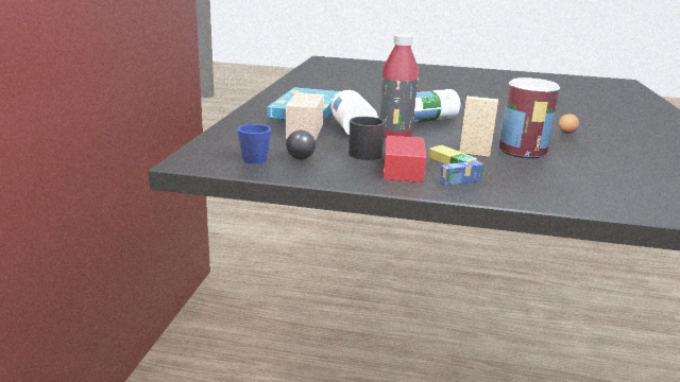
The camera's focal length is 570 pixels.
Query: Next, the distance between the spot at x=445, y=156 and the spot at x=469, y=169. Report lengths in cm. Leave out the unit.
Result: 7.4
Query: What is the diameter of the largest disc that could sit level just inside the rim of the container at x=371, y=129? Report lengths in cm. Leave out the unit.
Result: 4.5
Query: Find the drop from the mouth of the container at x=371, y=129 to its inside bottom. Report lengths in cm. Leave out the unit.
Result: 4.4
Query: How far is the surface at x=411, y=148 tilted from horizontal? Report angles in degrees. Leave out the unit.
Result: 0
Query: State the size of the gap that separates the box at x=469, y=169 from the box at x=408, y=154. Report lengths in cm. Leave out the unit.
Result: 2.0
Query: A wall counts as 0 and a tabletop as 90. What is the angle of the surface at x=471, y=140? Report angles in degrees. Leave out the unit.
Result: 0
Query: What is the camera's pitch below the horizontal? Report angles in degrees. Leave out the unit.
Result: 23
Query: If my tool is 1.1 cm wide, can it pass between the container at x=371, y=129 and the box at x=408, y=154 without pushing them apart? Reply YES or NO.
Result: NO.
